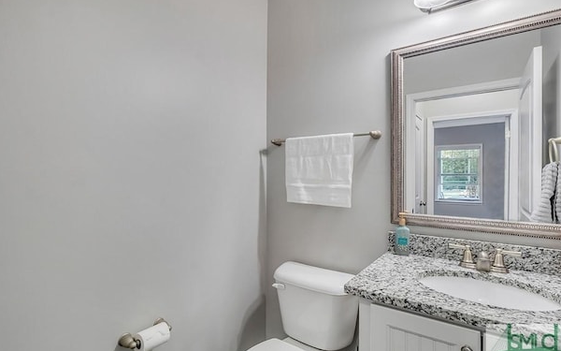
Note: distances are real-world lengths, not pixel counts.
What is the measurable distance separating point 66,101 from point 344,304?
1.38m

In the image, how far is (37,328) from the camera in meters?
0.91

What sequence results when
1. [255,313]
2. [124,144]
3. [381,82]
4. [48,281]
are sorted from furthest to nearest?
[255,313] > [381,82] > [124,144] > [48,281]

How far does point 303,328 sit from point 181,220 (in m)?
0.81

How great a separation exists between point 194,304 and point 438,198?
125cm

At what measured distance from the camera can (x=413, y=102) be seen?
1.39m

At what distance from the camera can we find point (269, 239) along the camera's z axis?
1.88 m

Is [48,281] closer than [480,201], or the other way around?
[48,281]

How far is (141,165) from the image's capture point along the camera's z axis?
3.88ft

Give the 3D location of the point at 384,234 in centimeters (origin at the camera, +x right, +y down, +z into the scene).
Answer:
(52, 29, 146)

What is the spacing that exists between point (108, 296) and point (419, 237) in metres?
1.31

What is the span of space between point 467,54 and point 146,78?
4.48 ft

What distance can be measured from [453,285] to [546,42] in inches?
39.3

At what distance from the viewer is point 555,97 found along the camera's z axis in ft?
3.63

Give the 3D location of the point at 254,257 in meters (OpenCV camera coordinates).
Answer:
(-0.16, 0.51, 1.80)

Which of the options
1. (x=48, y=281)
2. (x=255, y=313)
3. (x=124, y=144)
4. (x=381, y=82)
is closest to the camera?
(x=48, y=281)

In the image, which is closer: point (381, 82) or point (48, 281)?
point (48, 281)

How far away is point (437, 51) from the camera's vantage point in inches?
52.5

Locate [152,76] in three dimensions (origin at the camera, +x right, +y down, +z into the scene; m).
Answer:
(-0.53, -0.41, 1.22)

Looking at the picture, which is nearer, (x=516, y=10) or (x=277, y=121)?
(x=516, y=10)

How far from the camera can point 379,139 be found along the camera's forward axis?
1.48 meters

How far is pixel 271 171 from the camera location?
1.87 m

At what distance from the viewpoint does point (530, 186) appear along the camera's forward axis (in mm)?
1149
